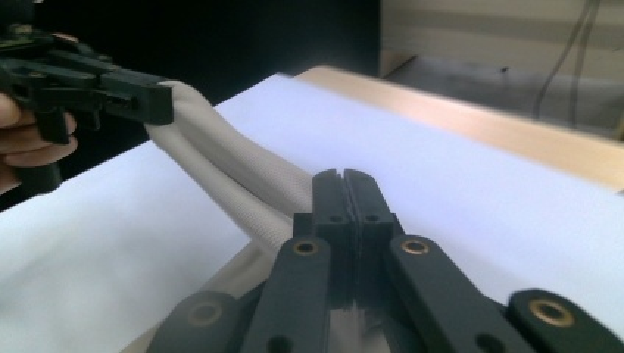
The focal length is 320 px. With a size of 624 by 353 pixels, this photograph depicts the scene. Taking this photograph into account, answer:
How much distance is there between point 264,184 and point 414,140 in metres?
0.295

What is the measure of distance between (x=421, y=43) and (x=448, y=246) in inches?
57.76

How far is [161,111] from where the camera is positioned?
7.23 inches

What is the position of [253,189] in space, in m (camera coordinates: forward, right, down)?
(0.138, -0.025, 0.006)

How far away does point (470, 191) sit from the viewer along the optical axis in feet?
1.006

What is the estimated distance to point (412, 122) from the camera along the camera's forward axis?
0.413 meters

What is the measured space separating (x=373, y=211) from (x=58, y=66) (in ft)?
0.741

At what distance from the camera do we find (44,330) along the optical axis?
0.912 feet

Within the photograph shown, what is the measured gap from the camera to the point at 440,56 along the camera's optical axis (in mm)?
1477

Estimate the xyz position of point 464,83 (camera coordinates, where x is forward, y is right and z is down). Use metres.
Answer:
(1.730, 0.830, -0.505)

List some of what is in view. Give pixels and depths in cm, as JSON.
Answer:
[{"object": "cloth", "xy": [236, 177], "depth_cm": 15.5}]

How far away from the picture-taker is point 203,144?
17.3cm

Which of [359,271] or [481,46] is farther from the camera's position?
[481,46]

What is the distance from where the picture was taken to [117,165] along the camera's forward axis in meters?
0.468

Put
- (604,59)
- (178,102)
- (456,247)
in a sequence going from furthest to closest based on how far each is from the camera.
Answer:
1. (604,59)
2. (456,247)
3. (178,102)

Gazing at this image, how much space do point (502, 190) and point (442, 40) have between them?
4.444 feet

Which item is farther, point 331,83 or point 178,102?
point 331,83

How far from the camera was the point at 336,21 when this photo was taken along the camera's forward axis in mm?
1134
